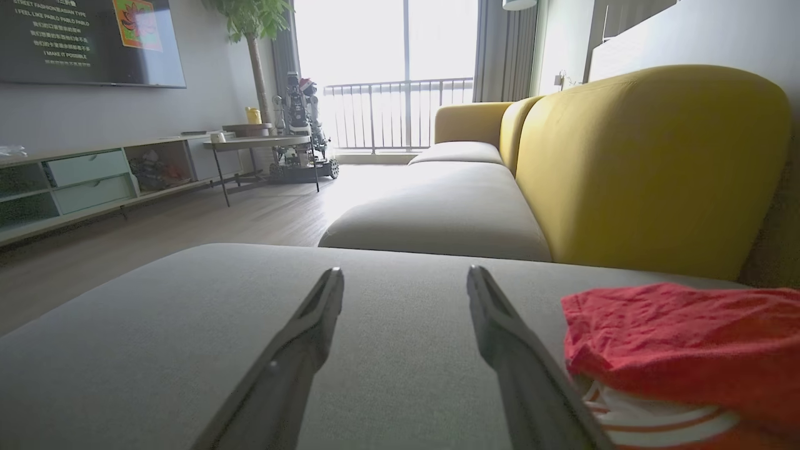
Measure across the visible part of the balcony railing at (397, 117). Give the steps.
Physical size: about 77.0 cm
Edge pixels: (395, 82), (399, 150)
Size in pixels = sqrt((399 - 395)^2 + (150 - 82)^2) = 68 px
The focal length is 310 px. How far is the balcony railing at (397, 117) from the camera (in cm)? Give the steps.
Distance = focal length * physical size / size in pixels = 310 * 77.0 / 68 = 351.0 cm
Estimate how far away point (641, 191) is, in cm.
51.3
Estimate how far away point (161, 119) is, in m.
2.360
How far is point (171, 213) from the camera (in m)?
2.158
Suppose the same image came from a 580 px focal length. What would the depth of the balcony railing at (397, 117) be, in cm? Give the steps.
Distance = focal length * physical size / size in pixels = 580 * 77.0 / 68 = 656.8 cm
